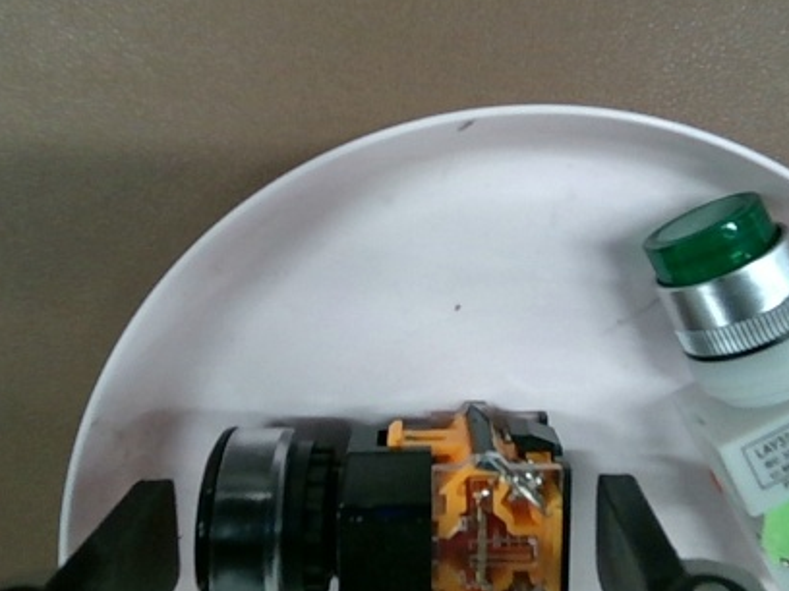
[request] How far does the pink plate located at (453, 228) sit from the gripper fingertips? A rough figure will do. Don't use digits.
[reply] Six centimetres
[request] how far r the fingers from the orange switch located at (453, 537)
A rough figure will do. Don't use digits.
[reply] Three centimetres
